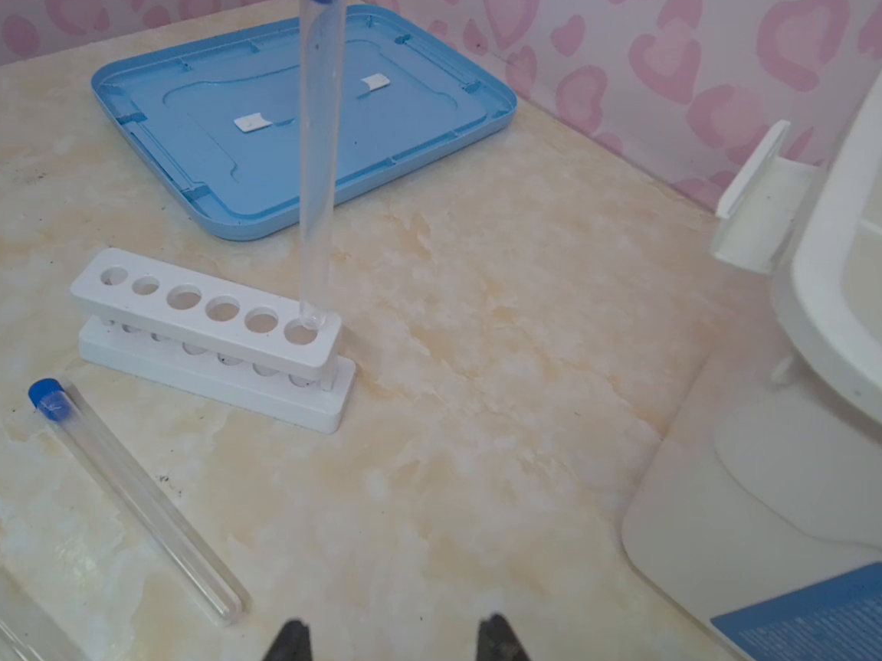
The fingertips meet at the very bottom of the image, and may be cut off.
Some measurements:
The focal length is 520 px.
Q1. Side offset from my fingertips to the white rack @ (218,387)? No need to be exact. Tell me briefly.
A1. About 4 inches left.

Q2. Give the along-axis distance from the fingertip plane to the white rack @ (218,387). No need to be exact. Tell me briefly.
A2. 8 inches from the fingertips.

